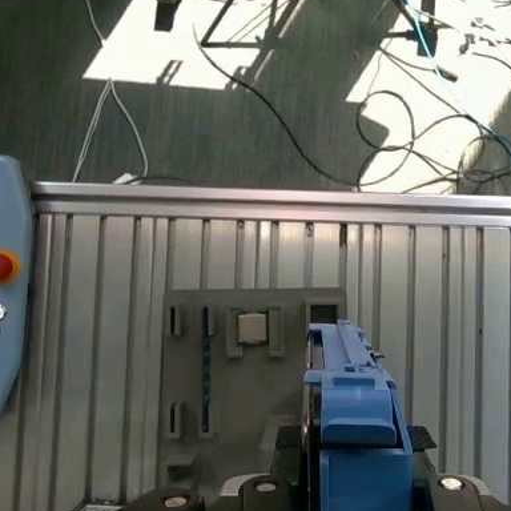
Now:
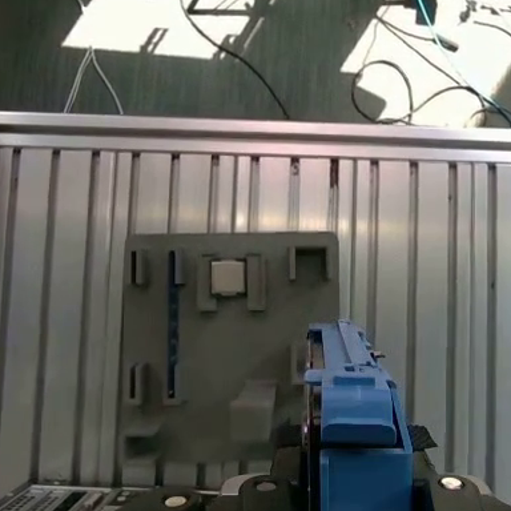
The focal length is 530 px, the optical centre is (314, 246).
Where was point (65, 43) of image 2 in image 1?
[86, 75]
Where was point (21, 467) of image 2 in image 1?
[77, 490]
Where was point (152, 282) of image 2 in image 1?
[187, 333]
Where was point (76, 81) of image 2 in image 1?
[96, 111]
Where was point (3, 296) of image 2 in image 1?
[59, 343]
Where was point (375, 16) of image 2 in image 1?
[379, 48]
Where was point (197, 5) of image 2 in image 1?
[210, 39]
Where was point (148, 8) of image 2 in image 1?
[164, 41]
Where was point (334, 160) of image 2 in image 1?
[343, 224]
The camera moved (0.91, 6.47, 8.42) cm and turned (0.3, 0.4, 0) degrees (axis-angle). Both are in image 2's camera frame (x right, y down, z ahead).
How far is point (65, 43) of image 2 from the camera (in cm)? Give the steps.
Match in image 1: (86, 75)
Lens distortion: small
Corrected for the turn = (86, 75) rotated by (-0.3, -0.4, 0) degrees = (82, 78)
Disparity in y = 78 - 43 = 35 px
Pixels from centre = 78 - 246 = -168 px
Depth = (focal length * move down - pixels from centre * move ahead) / disparity = (530 * 6.47 - (-168) * 8.42) / 35 = (3429.1 - (-1414.56)) / 35 = 4843.66 / 35 = 138.4 cm
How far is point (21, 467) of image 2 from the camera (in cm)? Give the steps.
Match in image 1: (77, 490)
Lens distortion: small
Corrected for the turn = (77, 490) rotated by (-0.3, -0.4, 0) degrees = (72, 494)
Disparity in x = 72 - 21 = 51 px
Pixels from centre = 72 - 314 = -242 px
Depth = (focal length * move right - pixels from centre * move ahead) / disparity = (530 * 0.91 - (-242) * 8.42) / 51 = (482.3 - (-2037.64)) / 51 = 2519.94 / 51 = 49.4 cm
